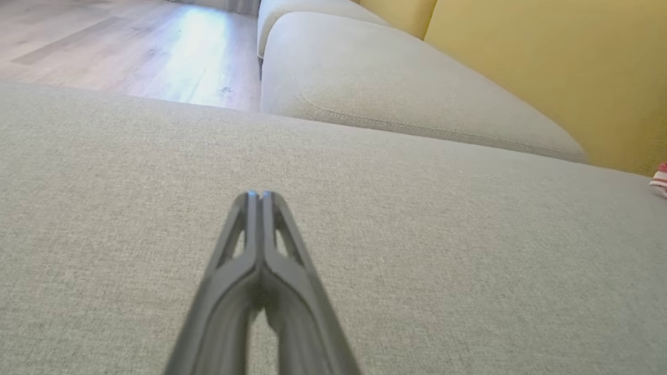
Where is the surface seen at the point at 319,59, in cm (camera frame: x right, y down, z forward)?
(-3.0, -26.9, 85.3)

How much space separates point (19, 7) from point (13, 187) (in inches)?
105.11

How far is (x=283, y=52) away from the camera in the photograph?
105.8 centimetres

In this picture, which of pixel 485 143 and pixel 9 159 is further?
pixel 485 143

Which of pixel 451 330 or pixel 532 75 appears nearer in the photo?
pixel 451 330

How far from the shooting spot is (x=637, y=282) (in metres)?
0.33

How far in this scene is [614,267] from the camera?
1.098ft

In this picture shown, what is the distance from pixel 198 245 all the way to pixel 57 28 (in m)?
2.27

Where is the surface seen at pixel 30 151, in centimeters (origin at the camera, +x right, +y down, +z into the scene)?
(-23.0, -2.7, 27.3)

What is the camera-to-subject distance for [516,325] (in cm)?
25.6

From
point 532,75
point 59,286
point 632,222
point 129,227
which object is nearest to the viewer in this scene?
point 59,286

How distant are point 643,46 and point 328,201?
2.511 feet

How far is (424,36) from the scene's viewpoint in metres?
1.76

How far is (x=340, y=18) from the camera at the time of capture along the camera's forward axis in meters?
1.42

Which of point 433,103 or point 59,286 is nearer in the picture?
point 59,286

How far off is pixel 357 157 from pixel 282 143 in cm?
7.2

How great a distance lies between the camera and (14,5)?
6.751 ft

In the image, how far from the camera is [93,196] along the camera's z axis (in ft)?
0.81

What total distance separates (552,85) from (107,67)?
153.8 cm

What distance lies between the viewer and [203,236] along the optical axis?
0.796ft

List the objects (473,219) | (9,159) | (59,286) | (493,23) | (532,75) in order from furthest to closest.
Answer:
(493,23) → (532,75) → (473,219) → (9,159) → (59,286)

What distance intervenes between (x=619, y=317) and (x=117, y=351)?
298 mm

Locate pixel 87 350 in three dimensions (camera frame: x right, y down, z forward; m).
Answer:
(-0.109, 0.074, 0.167)
